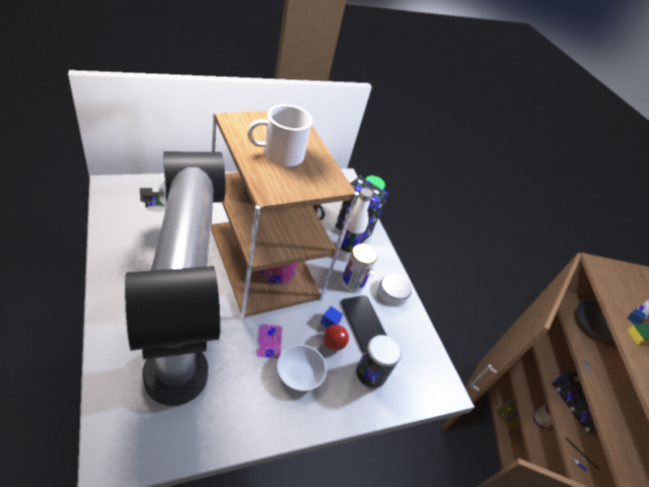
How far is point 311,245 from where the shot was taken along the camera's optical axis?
103.3cm

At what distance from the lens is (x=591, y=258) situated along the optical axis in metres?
1.71

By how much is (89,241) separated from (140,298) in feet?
2.35

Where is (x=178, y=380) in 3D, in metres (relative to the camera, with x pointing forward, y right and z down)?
(0.899, -0.283, 0.267)

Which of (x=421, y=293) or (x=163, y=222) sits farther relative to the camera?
(x=421, y=293)

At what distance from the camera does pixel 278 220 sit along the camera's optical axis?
1063 millimetres

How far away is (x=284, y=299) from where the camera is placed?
1.13m

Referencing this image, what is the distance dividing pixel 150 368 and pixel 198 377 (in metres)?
0.10

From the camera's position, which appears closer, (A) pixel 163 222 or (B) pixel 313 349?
(A) pixel 163 222

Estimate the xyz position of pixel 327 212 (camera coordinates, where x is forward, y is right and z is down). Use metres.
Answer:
(1.398, 0.008, -0.094)

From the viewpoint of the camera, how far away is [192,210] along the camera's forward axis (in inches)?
28.14

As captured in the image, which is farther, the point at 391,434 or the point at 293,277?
the point at 391,434

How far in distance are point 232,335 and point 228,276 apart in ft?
0.54

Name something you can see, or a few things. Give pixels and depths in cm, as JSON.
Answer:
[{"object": "can", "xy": [358, 268], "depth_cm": 113.7}, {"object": "block", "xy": [331, 317], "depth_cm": 109.7}, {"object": "bowl", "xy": [301, 367], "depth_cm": 102.8}, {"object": "card", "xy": [269, 341], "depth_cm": 105.9}]

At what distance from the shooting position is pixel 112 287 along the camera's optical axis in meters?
1.07

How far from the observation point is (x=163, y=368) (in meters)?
0.86

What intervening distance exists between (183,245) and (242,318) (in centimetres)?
47.5

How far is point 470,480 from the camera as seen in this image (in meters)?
1.89
